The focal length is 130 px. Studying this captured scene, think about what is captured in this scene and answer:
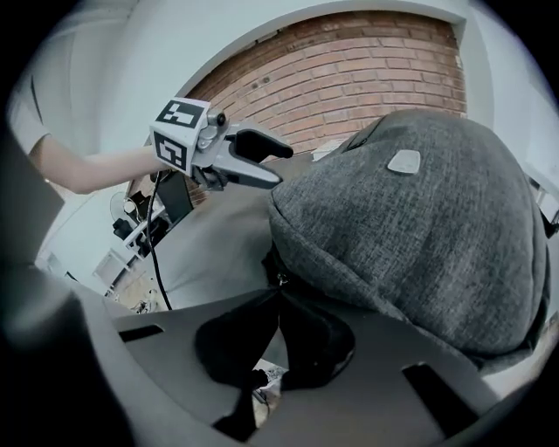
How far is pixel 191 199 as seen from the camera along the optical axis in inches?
51.40

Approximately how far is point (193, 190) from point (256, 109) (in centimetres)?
102.2

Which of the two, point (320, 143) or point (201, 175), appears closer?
point (201, 175)

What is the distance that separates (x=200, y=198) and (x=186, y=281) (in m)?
1.28

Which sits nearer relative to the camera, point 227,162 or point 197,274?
point 227,162

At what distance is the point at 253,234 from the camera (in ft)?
0.83

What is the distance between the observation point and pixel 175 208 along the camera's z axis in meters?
1.10

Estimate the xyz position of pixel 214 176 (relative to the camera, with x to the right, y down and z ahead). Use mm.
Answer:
(-105, -75, 190)

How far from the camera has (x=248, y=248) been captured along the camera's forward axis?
0.23 metres

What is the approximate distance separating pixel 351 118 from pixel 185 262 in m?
0.85

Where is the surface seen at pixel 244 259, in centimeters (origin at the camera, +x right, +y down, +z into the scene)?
(-5.8, 5.8, 20.7)

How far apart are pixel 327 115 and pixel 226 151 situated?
0.64 meters

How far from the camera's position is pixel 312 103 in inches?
19.74

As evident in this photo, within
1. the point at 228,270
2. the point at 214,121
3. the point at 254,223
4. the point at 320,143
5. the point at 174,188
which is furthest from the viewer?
the point at 174,188

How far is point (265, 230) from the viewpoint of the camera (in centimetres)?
24.8

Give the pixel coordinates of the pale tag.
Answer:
(403,160)

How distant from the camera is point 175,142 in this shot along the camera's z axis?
111mm

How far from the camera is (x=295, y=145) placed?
0.67 meters
